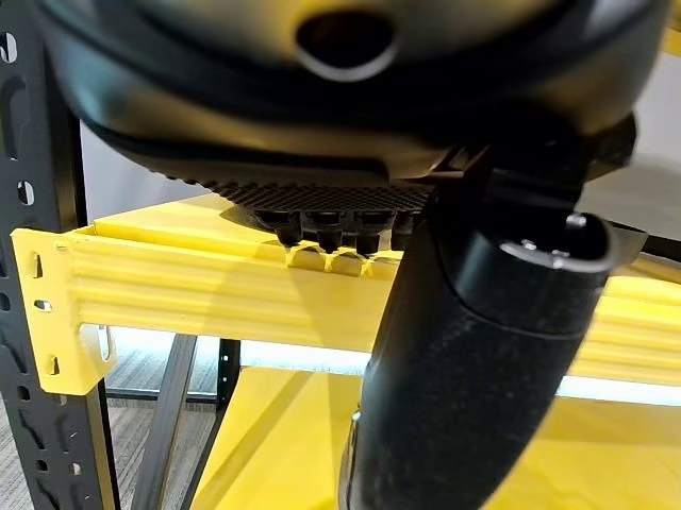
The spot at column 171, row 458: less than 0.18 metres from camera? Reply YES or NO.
NO
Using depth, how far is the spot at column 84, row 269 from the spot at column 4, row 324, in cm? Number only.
6.5
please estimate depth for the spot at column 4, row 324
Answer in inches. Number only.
7.0
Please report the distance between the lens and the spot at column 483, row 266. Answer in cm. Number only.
6.1
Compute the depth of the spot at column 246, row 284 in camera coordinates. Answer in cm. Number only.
17.0
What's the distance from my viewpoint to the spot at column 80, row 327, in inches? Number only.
7.3
